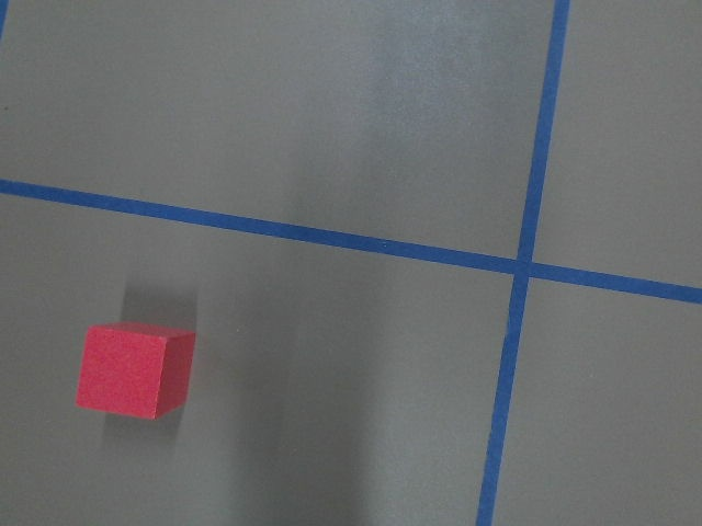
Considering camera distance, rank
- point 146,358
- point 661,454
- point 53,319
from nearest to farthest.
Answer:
1. point 146,358
2. point 661,454
3. point 53,319

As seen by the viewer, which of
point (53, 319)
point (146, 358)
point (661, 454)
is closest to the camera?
point (146, 358)

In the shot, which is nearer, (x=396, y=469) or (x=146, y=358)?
(x=146, y=358)

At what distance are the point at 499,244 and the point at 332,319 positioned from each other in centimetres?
12.5

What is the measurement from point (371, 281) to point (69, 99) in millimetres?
255

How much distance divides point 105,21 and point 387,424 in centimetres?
35.2

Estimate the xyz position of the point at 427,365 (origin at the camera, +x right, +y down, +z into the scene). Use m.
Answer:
(0.052, 0.071, 0.345)

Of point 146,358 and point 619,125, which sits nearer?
point 146,358

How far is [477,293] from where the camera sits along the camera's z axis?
34.5cm

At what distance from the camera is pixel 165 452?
0.352 meters

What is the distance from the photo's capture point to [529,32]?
350 millimetres

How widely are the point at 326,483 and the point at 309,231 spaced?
0.173m

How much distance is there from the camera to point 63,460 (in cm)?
35.5

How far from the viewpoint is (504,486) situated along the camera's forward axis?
0.339 metres

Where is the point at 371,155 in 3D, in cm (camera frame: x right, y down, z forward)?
(1.4, -7.4, 35.2)

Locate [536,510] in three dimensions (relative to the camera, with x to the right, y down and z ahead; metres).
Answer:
(0.124, 0.166, 0.337)

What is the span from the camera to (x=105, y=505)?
0.352m

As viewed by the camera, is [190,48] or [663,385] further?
[190,48]

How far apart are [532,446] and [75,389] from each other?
1.046 feet

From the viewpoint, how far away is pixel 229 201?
1.169 feet

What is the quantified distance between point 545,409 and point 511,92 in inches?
8.55

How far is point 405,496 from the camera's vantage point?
1.121ft

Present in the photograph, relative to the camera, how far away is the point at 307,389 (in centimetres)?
34.8
